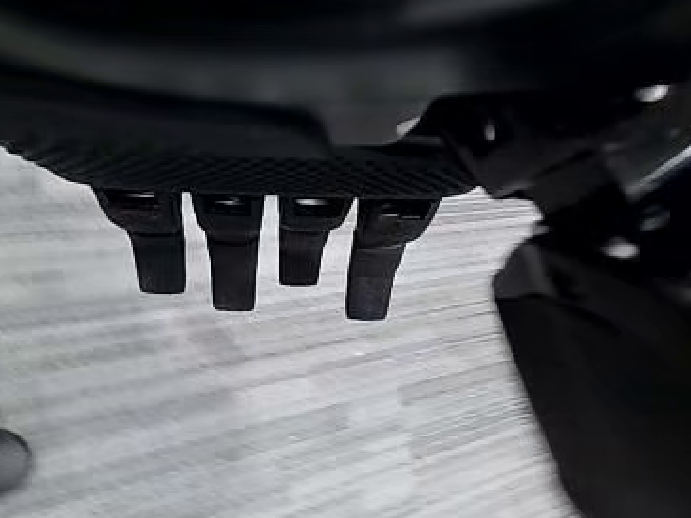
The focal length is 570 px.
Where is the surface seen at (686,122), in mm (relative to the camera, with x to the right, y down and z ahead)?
(37, -15, 67)

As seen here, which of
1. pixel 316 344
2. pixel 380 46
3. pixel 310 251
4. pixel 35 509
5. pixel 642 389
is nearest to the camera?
pixel 380 46

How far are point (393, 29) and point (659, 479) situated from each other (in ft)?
0.238

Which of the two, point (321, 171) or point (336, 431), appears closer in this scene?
point (321, 171)

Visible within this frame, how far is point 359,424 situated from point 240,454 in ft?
0.543

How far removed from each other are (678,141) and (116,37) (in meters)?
0.060

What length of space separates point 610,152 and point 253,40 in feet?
0.138

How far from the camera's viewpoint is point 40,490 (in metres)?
0.509

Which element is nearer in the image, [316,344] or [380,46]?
[380,46]

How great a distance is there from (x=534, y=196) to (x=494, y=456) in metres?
0.849

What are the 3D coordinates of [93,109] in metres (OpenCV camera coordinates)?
(-0.029, -0.017, 0.065)

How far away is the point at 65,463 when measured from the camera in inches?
20.63

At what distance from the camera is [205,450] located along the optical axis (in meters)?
0.608

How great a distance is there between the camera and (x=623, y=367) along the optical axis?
8.2 cm

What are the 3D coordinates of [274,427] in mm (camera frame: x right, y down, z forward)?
(-84, 199, 656)

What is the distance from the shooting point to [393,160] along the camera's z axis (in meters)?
0.086

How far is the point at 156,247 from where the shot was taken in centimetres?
16.1

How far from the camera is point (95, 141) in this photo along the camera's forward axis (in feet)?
0.244

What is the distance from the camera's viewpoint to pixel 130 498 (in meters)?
0.560

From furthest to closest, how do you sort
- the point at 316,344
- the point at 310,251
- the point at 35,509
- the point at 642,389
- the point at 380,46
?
1. the point at 316,344
2. the point at 35,509
3. the point at 310,251
4. the point at 642,389
5. the point at 380,46

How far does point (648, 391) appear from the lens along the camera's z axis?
0.081 metres

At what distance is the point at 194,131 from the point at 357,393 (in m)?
0.682

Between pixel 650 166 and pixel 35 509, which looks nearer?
pixel 650 166
